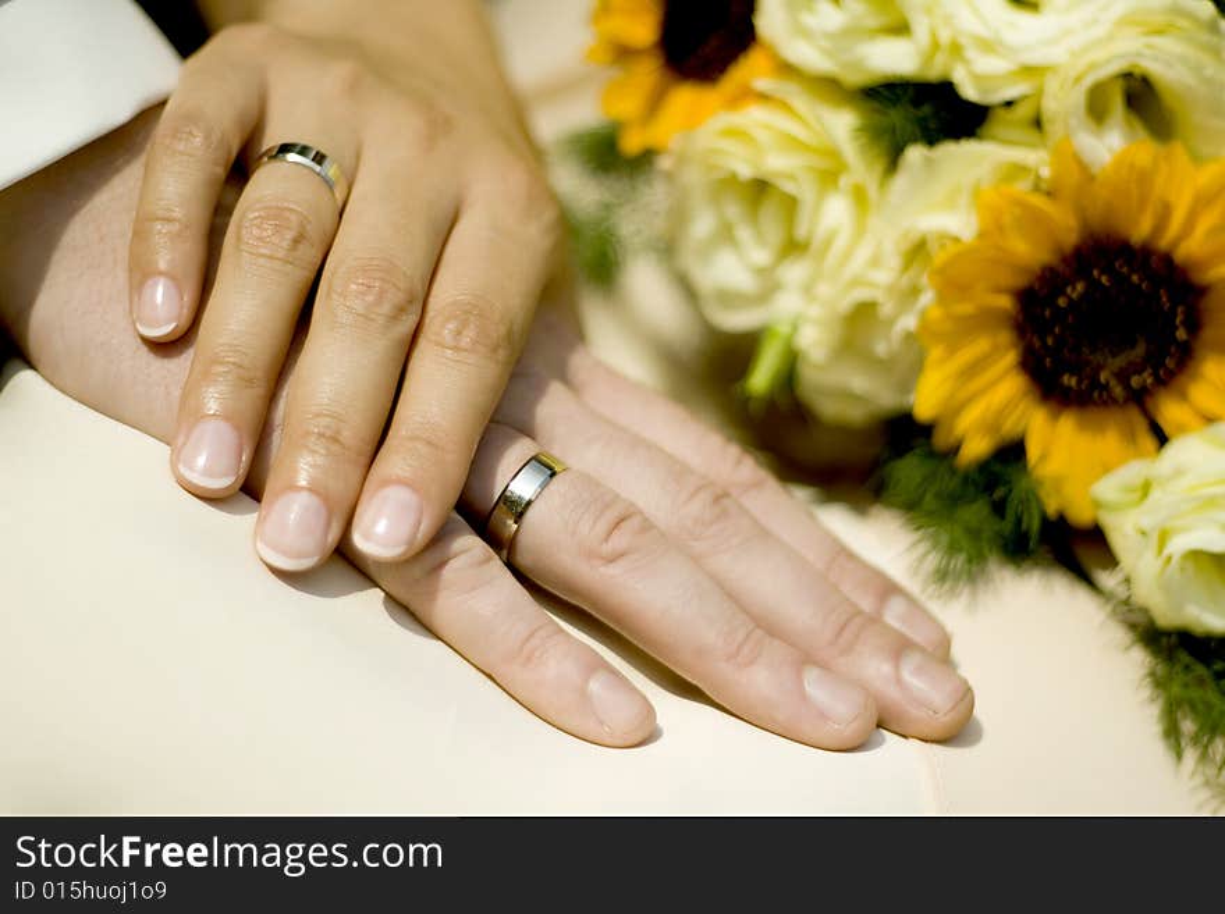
Of the point at 25,708 and the point at 860,483, the camera is farther from the point at 860,483.
The depth of the silver wedding ring located at 518,501 is 384 millimetres.
The distance from the camera to the dark sunflower center located at 1107,324 is 369 millimetres.
